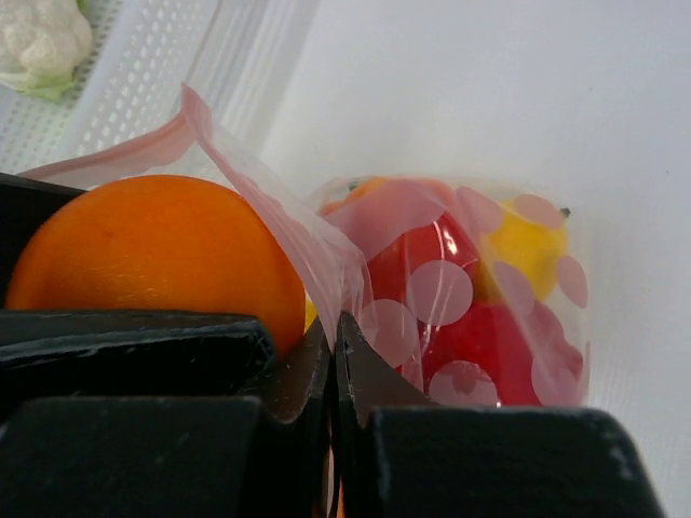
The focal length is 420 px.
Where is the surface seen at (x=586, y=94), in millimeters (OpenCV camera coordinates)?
(168, -117, 291)

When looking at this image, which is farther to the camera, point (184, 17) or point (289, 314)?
point (184, 17)

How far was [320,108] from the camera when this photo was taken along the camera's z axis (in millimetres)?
336

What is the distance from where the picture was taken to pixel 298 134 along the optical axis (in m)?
0.335

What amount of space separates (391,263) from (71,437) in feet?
0.556

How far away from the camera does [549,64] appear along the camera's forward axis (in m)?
0.302

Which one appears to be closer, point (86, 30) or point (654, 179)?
point (654, 179)

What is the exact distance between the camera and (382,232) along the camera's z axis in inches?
7.82

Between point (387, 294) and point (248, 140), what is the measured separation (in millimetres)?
212

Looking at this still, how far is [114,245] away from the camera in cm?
9.7

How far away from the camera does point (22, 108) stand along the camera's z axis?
1.330 ft

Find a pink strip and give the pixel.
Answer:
(232, 151)

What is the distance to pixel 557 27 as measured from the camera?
0.306 meters

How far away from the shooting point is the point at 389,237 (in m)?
0.198

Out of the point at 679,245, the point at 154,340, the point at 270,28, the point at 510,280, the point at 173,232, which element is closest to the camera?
the point at 154,340

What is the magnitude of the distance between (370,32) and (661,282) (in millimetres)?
276

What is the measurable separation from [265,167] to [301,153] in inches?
1.20

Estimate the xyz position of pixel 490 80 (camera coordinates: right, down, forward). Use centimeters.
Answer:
(10.7, -13.4, 30.9)
